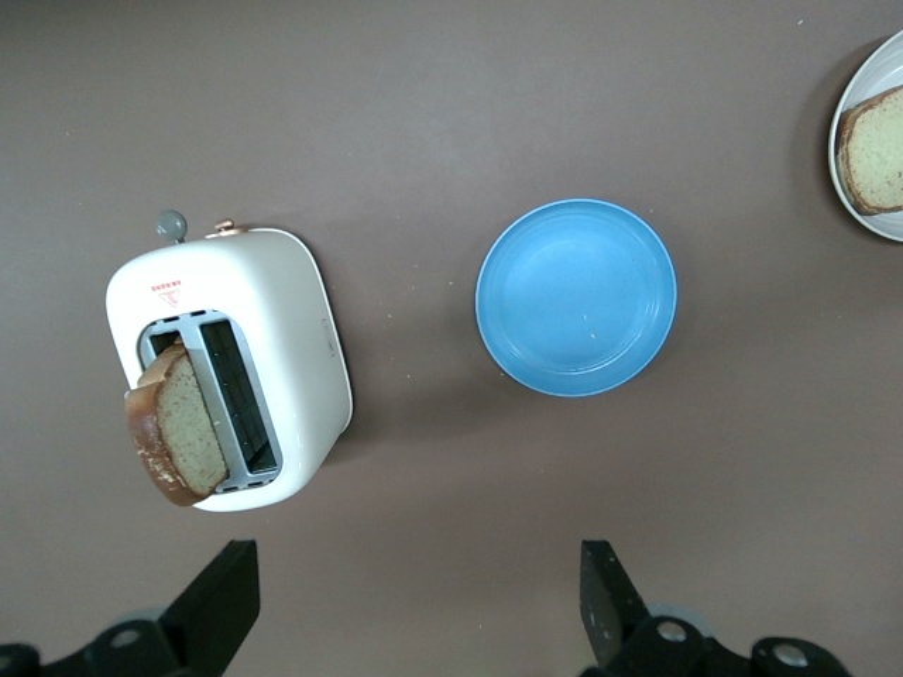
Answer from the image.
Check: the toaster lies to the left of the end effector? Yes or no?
yes
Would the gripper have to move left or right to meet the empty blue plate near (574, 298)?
right
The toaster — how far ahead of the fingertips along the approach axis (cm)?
about 29.8 centimeters
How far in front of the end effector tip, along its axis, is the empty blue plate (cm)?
about 39.9 centimeters
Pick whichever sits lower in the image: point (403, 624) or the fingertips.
point (403, 624)
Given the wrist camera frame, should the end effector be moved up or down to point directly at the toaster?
up
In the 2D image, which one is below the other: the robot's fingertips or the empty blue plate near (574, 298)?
the robot's fingertips
